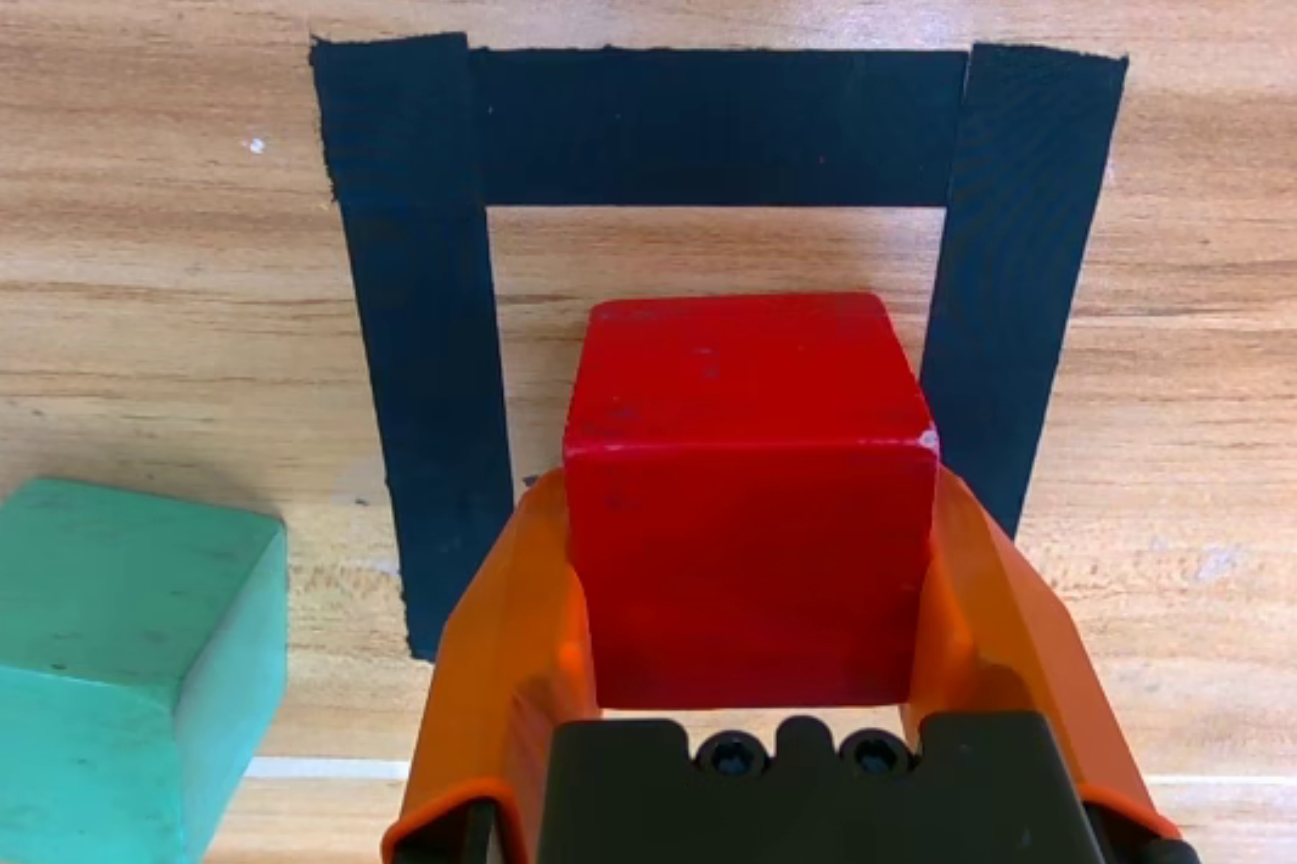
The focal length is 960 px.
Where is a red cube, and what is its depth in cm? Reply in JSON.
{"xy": [755, 449], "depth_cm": 9.9}
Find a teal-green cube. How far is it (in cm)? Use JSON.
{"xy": [93, 643], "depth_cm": 12.5}
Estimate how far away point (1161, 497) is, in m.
0.15
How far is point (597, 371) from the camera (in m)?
0.11
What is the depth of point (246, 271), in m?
0.14
